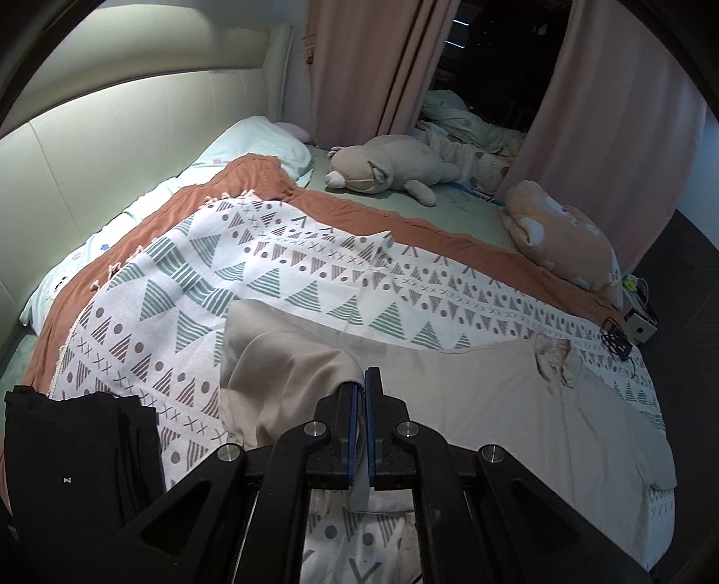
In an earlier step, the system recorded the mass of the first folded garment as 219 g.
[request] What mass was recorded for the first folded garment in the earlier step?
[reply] 219 g
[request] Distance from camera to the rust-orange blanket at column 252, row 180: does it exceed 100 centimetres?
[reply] No
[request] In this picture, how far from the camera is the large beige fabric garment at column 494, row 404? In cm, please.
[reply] 39.7
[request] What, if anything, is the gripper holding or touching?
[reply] The gripper is touching the beige garment laid out on the bed.
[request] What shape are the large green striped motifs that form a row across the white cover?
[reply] Triangular
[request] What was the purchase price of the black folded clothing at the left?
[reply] The price of the black folded clothing cannot be determined from the photo.
